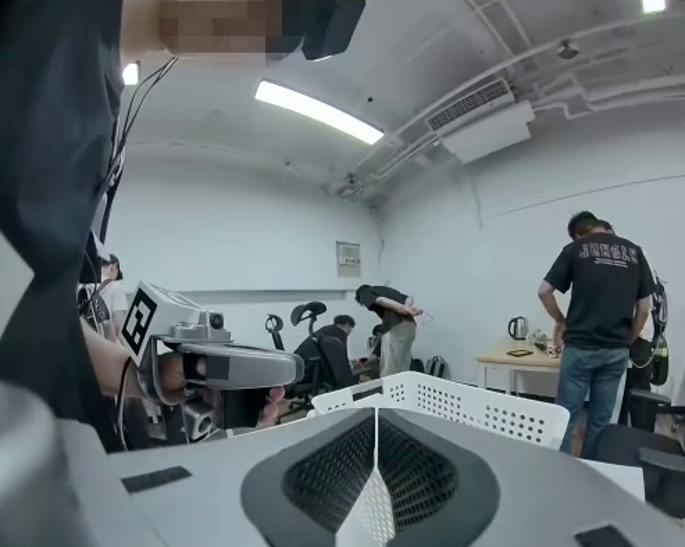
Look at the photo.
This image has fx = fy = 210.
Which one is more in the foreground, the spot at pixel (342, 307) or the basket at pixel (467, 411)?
basket at pixel (467, 411)

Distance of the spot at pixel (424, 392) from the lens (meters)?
0.41

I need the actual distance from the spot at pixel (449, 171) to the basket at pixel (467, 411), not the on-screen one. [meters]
3.31

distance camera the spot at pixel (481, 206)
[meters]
2.34

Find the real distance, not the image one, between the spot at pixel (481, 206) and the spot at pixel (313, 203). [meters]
2.45

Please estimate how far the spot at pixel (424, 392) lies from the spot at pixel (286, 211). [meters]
3.13

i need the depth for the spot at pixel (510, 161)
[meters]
2.00

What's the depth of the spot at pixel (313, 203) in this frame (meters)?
3.37

